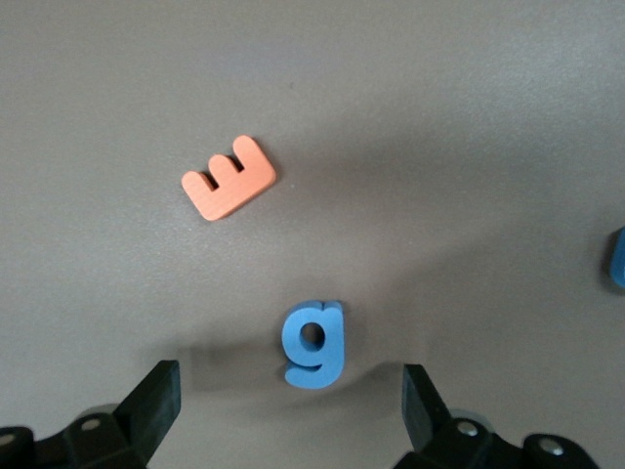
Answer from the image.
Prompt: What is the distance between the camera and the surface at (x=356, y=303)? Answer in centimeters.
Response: 15.0

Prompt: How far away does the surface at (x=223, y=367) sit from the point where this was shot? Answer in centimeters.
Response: 15.6

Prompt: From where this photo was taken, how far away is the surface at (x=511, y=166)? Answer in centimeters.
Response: 14.1

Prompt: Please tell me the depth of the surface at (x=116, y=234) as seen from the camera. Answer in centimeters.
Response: 15.0

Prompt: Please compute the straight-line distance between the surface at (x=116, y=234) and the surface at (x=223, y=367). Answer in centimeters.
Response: 6.9

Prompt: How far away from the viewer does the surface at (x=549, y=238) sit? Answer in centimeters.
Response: 14.4

